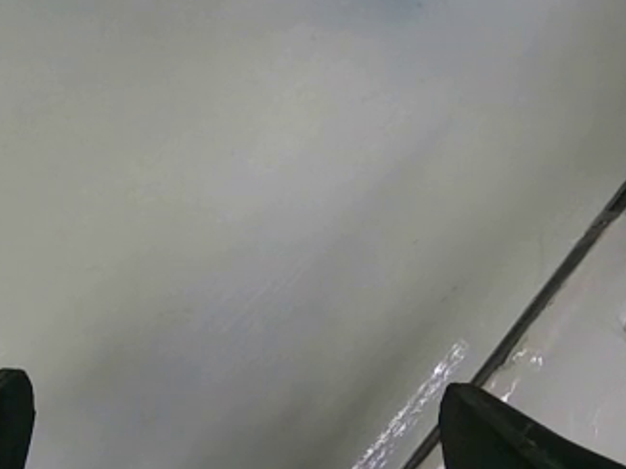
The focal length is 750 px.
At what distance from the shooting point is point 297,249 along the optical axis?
31.7 centimetres

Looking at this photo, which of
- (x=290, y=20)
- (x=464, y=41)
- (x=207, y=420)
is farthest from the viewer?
(x=464, y=41)

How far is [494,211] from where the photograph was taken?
1.182ft

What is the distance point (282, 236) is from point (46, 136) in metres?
0.102

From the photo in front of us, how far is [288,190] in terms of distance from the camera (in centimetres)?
32.2

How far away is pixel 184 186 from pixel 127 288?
4.8 centimetres

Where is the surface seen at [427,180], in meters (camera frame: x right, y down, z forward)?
(0.052, -0.024, 0.350)

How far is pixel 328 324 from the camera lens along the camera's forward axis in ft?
1.032

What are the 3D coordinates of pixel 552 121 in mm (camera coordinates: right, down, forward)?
(117, -55, 386)

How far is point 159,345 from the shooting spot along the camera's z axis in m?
0.286

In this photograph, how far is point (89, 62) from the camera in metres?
0.303

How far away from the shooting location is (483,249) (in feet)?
1.158

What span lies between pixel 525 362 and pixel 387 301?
0.073m

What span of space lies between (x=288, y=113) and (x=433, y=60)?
8.2cm

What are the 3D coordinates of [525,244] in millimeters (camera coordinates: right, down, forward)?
(100, 5, 363)

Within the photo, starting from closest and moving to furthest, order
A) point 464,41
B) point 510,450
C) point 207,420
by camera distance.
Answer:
point 510,450, point 207,420, point 464,41

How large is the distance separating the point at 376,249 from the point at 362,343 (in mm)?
42

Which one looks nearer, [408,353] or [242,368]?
[242,368]

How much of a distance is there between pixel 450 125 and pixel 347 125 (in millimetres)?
53

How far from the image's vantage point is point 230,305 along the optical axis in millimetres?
301

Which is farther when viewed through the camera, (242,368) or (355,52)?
(355,52)

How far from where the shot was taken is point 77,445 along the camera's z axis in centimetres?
26.6

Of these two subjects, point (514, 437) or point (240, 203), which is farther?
point (240, 203)
